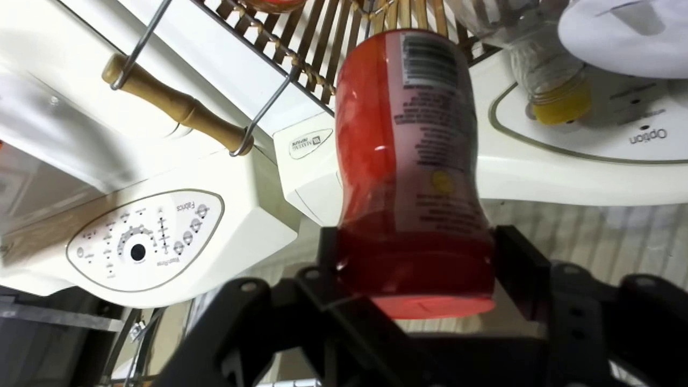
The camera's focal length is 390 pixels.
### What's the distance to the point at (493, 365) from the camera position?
8.6 centimetres.

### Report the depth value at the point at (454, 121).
16.3 centimetres.

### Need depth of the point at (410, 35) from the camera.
17.4 centimetres.

